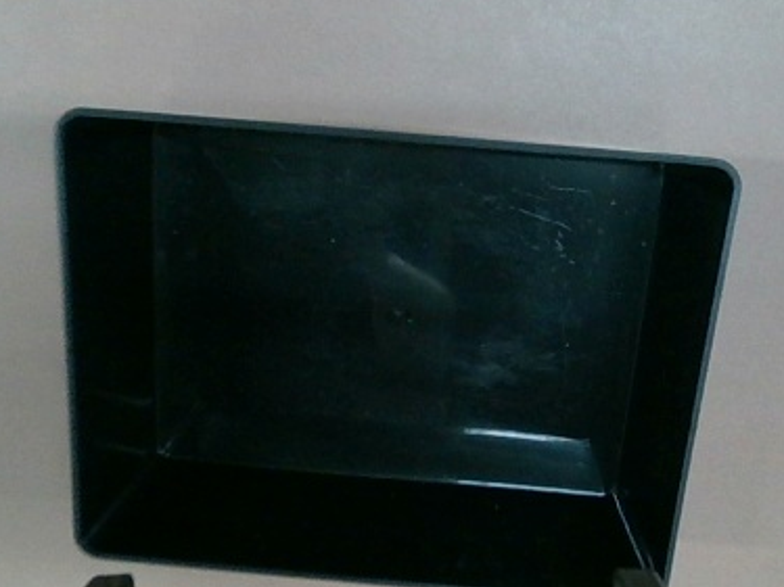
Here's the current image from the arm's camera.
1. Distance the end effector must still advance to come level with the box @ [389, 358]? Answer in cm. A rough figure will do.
35 centimeters
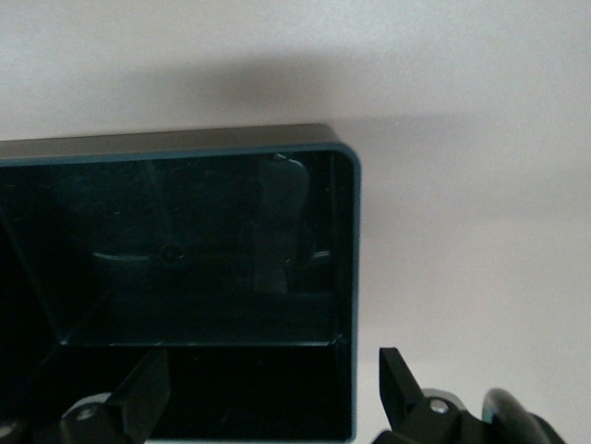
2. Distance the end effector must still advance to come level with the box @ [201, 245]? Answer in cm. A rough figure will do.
17 centimeters
